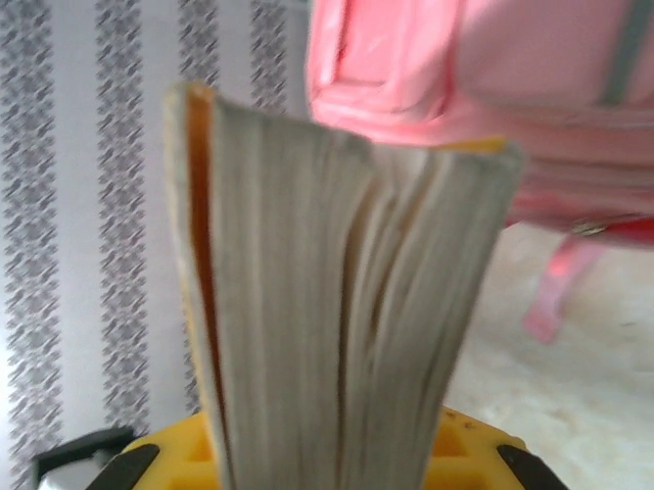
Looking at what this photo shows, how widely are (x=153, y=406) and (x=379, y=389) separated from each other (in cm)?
79.5

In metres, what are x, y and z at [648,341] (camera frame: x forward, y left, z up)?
(0.237, -0.192, -0.055)

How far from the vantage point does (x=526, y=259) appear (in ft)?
1.043

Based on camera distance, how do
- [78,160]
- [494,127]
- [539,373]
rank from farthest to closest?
[78,160], [539,373], [494,127]

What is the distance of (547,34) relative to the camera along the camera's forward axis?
0.168 m

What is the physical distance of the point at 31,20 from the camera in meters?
0.647

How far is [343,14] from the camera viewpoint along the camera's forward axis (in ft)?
1.071

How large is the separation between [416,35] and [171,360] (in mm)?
688

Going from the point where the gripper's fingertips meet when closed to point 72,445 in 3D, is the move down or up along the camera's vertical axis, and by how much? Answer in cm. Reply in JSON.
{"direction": "down", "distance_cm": 19.5}

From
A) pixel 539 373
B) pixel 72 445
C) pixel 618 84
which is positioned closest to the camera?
pixel 618 84

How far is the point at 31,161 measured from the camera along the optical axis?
65.0cm

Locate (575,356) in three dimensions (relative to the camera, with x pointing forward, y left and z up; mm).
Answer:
(280, -175, -76)

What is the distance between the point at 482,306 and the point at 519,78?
0.754 feet

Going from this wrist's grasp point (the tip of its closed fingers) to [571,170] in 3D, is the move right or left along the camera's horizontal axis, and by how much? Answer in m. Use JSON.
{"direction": "right", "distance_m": 0.119}

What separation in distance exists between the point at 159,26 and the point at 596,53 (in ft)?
2.545

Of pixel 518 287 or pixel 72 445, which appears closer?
pixel 518 287

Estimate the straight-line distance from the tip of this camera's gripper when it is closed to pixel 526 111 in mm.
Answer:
166

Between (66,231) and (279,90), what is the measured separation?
470mm

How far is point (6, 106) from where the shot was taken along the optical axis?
0.636 m

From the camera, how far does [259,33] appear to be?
793 mm

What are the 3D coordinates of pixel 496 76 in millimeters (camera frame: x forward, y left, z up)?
(193, -82, 84)

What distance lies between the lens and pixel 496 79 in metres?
0.193

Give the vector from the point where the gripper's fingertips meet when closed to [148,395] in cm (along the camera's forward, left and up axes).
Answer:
(63.2, 32.5, -23.1)

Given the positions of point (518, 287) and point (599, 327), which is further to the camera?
point (518, 287)

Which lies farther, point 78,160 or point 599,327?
point 78,160

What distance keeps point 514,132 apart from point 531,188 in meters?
0.035

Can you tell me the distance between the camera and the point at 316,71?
14.17 inches
